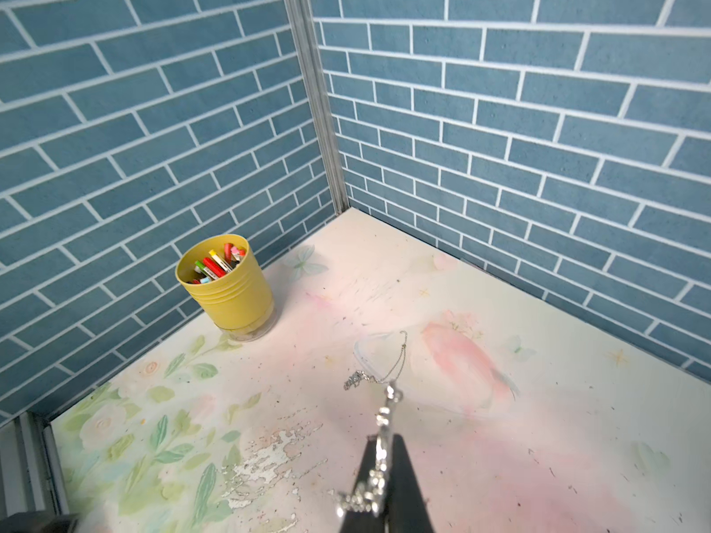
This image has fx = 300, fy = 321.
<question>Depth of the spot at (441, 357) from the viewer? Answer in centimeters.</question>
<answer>Close to 49.7 cm.</answer>
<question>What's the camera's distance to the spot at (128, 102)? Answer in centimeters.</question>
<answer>Somewhere near 50.2 cm.</answer>
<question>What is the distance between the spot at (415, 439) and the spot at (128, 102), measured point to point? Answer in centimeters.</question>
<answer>Estimated: 64.4 cm.</answer>
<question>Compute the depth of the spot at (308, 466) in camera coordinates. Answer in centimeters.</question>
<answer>It's about 41.7 cm away.</answer>
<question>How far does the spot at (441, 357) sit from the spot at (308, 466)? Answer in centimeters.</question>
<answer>I'd say 25.5 cm.</answer>
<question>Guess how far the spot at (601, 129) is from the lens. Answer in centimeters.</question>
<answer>Somewhere near 36.5 cm.</answer>
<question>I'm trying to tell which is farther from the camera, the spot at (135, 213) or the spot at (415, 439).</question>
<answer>The spot at (135, 213) is deeper.</answer>
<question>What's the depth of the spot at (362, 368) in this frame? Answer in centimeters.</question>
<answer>Looks like 50.6 cm.</answer>
